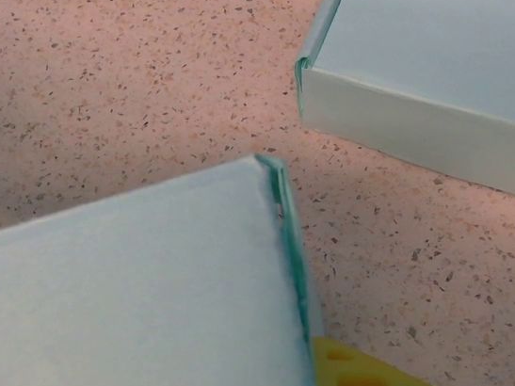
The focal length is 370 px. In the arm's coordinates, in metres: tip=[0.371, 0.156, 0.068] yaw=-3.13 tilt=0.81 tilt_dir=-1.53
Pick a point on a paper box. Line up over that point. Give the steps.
Paper box: at (156, 317)
Spot straight below the gripper: (304, 358)
Offset right in the image: about -0.026 m
Offset up in the image: about 0.007 m
Image right, in the arm's axes = (cos(yaw), sin(yaw)) = (cos(-3.13), sin(-3.13)) = (-1.000, -0.012)
Image up, in the arm's axes = (-sin(yaw), cos(yaw)) = (0.012, -1.000)
Move = offset right * image right + offset up * image up = -0.026 * (-1.000, -0.012) + 0.007 * (0.012, -1.000) = (0.026, -0.007) m
Target = tip + move = (0.371, 0.156) + (0.026, -0.007) = (0.397, 0.149) m
Distance to move = sqrt(0.026^2 + (-0.007)^2) = 0.027 m
Lined up before the move (within 0.02 m)? 0.027 >= 0.02, so no
